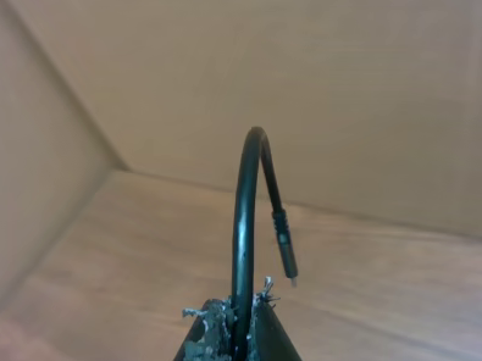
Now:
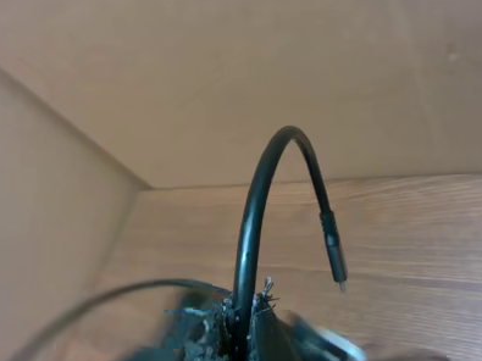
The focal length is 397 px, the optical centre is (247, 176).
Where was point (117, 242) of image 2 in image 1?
[75, 219]
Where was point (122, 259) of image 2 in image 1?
[77, 239]
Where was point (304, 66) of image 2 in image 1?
[351, 89]
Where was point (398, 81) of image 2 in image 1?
[443, 130]
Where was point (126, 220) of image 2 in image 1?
[90, 198]
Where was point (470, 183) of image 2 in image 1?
[471, 250]
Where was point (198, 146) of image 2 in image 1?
[198, 141]
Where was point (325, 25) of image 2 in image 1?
[393, 52]
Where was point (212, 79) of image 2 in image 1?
[245, 76]
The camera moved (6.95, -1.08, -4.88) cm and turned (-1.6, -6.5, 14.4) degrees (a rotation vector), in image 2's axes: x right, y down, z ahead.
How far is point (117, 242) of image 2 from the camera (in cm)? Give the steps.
Same point in image 1: (75, 219)
Lens distortion: small
Corrected for the turn = (75, 219) rotated by (1.6, 6.5, -14.4) degrees = (140, 241)
Shift in x = 140 - 117 = 23 px
Pixels from centre = 140 - 247 = -107 px
Depth = (focal length * move right - pixels from centre * move ahead) / shift = (397 * 6.95 - (-107) * (-4.88)) / 23 = (2759.15 - 522.16) / 23 = 2236.99 / 23 = 97.3 cm
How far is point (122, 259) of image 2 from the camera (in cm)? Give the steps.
Same point in image 1: (77, 239)
Lens distortion: small
Corrected for the turn = (77, 239) rotated by (1.6, 6.5, -14.4) degrees = (147, 259)
Shift in x = 147 - 122 = 25 px
Pixels from centre = 147 - 247 = -100 px
Depth = (focal length * move right - pixels from centre * move ahead) / shift = (397 * 6.95 - (-100) * (-4.88)) / 25 = (2759.15 - 488) / 25 = 2271.15 / 25 = 90.8 cm
